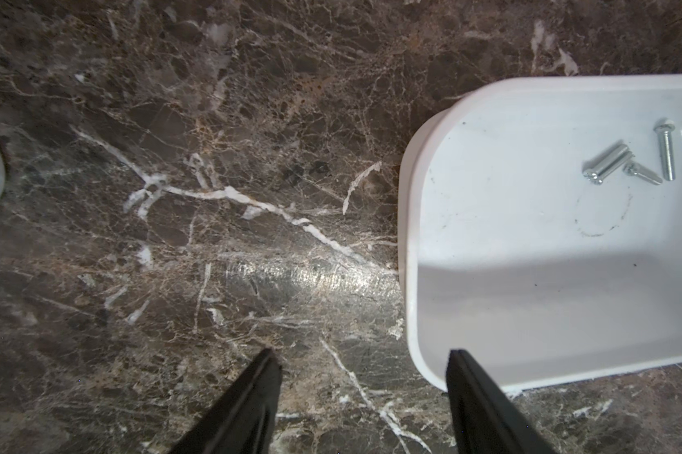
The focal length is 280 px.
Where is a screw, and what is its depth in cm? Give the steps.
Pixel: (665, 128)
Opposite edges: (664, 122), (664, 178)
Size in the image = 178 - 122 = 56 px
Physical size ≈ 3.9 cm
Distance = focal length * physical size / size in the image = 280 * 3.9 / 56 = 19.5 cm
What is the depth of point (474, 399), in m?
0.07
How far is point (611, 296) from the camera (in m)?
0.21
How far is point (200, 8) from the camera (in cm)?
14.4
